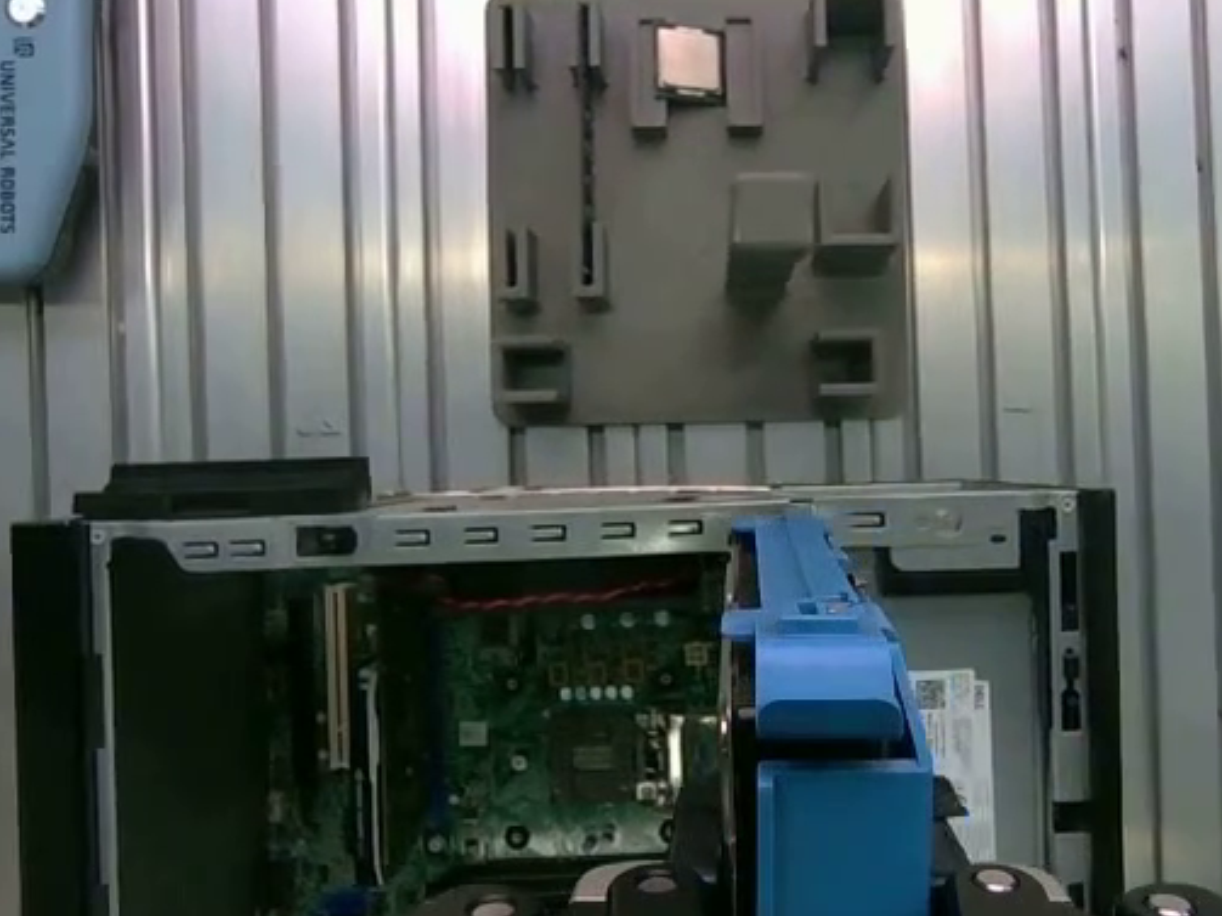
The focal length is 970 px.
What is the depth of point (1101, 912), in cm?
32.0
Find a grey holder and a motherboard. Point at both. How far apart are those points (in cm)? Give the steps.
Grey holder: at (698, 146), depth ≈ 48.3 cm
Motherboard: at (472, 727), depth ≈ 46.6 cm
Offset across the image ≈ 30.6 cm
Depth offset = 48.3 - 46.6 = 1.7 cm
Straight-line distance = √(offset across the image² + depth offset²) = √(30.6² + 1.7²) = 30.6 cm
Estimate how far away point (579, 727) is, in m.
0.467
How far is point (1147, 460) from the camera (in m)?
0.497
